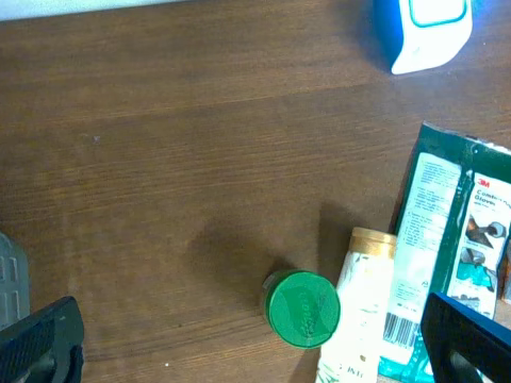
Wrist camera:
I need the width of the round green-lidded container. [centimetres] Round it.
~7 cm
